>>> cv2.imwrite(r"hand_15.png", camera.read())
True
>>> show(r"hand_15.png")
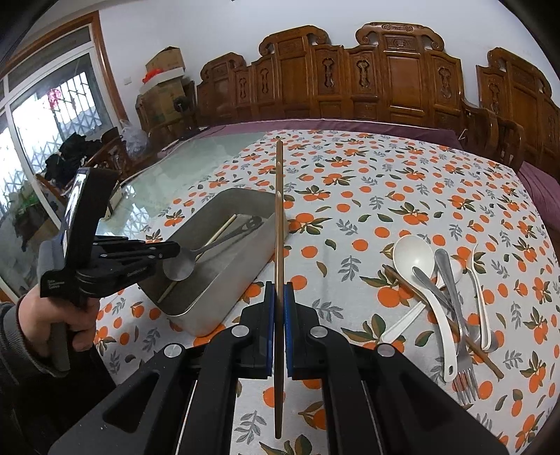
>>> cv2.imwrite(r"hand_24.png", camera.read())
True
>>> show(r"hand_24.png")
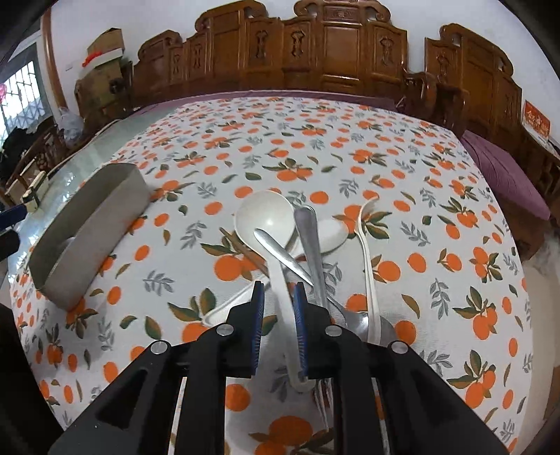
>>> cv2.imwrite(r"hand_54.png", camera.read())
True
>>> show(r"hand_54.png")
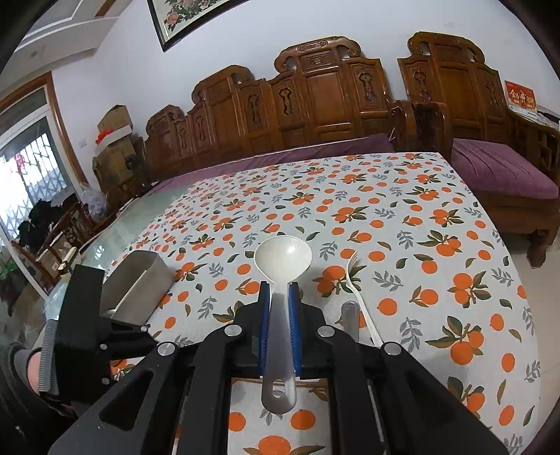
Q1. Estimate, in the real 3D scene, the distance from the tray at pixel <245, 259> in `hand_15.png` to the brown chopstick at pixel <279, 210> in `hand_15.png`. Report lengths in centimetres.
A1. Looks like 11.6 cm.

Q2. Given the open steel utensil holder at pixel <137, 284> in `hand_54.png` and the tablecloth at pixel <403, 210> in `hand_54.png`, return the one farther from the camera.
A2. The tablecloth is the more distant one.

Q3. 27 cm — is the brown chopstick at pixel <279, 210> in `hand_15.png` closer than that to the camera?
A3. Yes.

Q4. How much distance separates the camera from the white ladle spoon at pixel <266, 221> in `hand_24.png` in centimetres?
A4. Its depth is about 19.4 cm.

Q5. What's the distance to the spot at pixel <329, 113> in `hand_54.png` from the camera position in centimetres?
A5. It's 104.1 cm away.

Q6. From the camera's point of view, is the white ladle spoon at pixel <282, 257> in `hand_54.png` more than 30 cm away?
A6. No.

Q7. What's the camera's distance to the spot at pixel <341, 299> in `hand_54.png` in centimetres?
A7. Close to 22.3 cm.

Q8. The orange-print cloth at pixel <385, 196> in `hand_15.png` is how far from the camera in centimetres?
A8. The depth is 32.9 cm.

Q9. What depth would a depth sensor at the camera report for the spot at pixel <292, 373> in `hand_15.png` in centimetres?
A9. The depth is 6.6 cm.

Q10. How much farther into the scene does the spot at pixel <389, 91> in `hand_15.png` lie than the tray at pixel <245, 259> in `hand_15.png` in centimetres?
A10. 63.9 cm more distance.

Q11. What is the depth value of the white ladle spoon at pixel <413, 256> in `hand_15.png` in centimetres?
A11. 21.5 cm from the camera.

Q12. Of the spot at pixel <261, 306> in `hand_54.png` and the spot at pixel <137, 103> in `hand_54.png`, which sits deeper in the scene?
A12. It would be the spot at pixel <137, 103> in `hand_54.png`.

